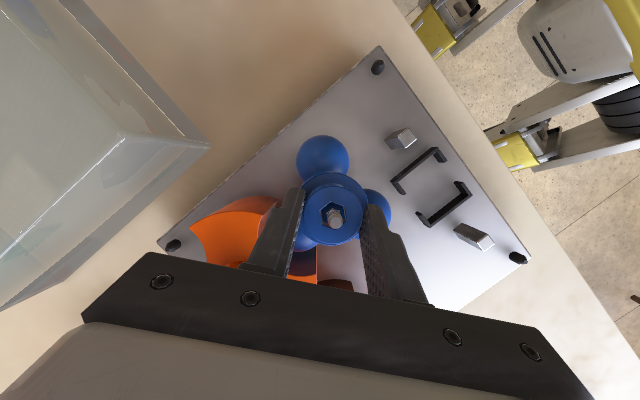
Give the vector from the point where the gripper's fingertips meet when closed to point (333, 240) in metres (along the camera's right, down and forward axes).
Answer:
(0.000, 0.019, -0.007)

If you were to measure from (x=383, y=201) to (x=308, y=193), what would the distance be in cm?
6.0

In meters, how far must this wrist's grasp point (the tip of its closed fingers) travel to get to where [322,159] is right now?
0.037

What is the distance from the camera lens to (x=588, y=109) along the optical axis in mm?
1032

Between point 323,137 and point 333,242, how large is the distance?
0.250 feet

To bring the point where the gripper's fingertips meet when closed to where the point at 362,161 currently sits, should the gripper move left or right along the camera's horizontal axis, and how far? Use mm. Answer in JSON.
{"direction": "right", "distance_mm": 31}

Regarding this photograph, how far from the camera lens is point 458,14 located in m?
0.356

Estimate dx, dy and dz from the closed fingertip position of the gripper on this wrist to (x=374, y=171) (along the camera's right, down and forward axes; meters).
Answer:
(0.042, -0.032, 0.068)

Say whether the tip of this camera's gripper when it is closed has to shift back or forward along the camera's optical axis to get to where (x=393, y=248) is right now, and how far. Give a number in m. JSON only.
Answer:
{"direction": "back", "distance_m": 0.043}

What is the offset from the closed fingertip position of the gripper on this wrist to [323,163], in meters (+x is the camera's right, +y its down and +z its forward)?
(-0.006, -0.031, 0.012)

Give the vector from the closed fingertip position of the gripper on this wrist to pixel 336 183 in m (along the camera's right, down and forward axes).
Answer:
(0.003, -0.017, 0.003)

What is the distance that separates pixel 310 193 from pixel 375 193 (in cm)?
5.6

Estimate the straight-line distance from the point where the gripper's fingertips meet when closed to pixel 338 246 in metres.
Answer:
0.089

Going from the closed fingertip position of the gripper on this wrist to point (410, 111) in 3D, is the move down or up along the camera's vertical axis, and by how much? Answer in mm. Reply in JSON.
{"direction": "up", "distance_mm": 85}

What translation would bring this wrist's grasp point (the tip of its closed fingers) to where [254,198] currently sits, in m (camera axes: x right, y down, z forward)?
(-0.065, -0.007, 0.053)

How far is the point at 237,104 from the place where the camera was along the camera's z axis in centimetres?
24.6

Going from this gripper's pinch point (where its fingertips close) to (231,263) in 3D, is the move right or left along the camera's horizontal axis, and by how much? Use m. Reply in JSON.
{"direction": "left", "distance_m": 0.068}

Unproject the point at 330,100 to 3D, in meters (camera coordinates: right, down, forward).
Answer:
(0.009, -0.087, 0.209)

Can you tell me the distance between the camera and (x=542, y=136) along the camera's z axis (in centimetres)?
39.4

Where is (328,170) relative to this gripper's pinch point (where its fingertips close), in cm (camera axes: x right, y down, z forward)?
(-0.2, -2.7, 1.4)
